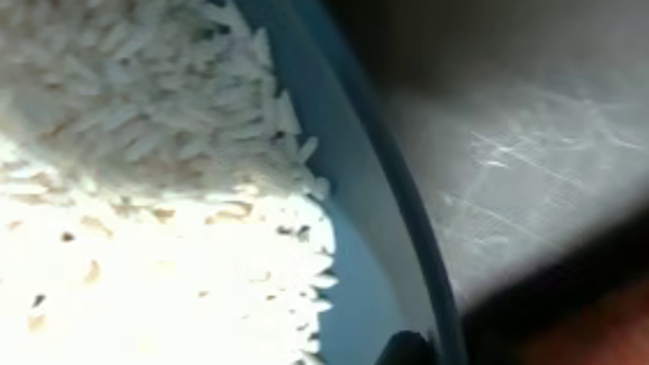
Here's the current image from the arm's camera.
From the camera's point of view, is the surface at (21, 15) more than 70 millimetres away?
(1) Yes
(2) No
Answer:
1
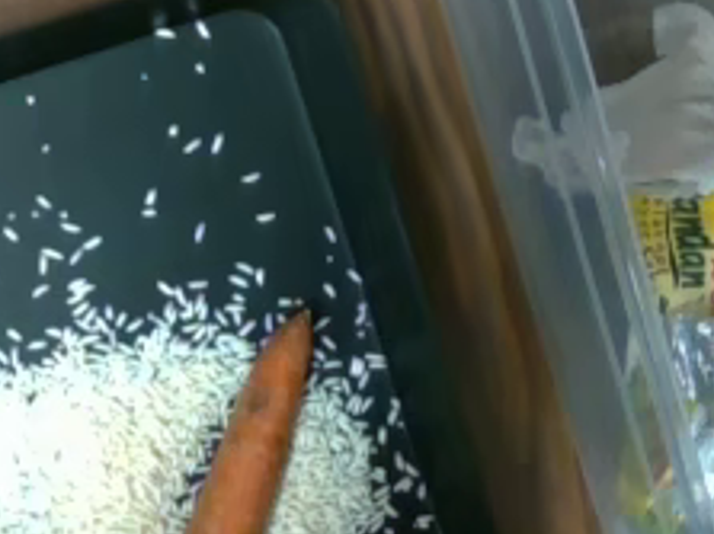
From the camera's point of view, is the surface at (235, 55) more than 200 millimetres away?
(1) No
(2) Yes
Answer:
2
